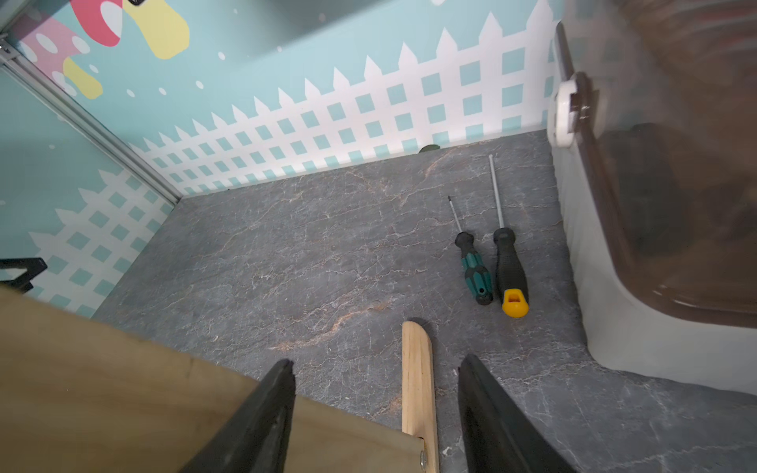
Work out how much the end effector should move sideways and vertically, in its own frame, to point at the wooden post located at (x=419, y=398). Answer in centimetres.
The sideways and vertical offset from the gripper's axis to the wooden post located at (x=419, y=398) is 4cm to the right and 16cm down.
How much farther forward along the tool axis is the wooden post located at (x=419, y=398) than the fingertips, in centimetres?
In the pointing direction, the distance still to close between the jaws and the wooden post located at (x=419, y=398) is 10cm.
